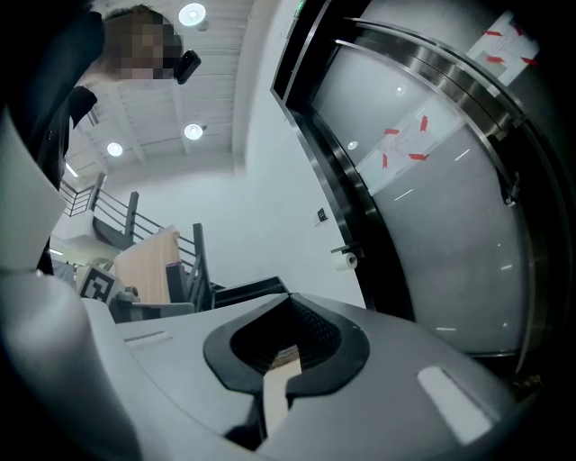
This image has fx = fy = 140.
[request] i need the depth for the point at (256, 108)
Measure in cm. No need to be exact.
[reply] 236cm
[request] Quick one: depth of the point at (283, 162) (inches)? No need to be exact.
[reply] 61in
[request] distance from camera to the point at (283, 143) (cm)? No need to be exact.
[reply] 148cm
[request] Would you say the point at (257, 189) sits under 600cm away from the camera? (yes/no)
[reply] yes
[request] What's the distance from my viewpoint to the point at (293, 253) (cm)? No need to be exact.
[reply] 167cm
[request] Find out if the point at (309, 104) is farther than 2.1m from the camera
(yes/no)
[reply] no
